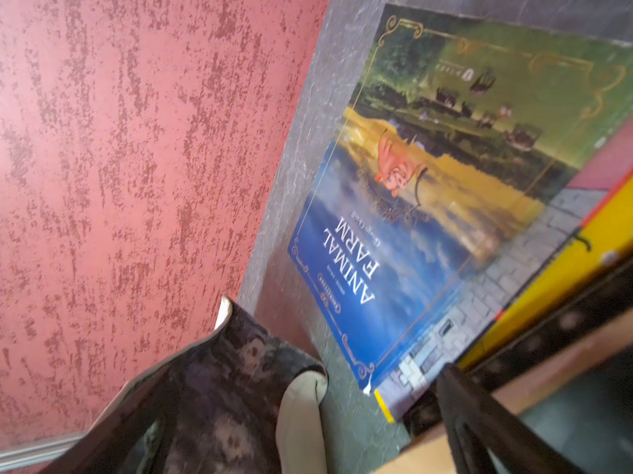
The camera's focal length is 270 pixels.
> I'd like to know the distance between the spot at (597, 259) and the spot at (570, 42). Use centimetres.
8.2 cm
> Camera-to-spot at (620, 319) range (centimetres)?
9.8 cm
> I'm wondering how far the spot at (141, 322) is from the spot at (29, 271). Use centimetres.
20.5 cm
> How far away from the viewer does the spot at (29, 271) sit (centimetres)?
38.8 cm
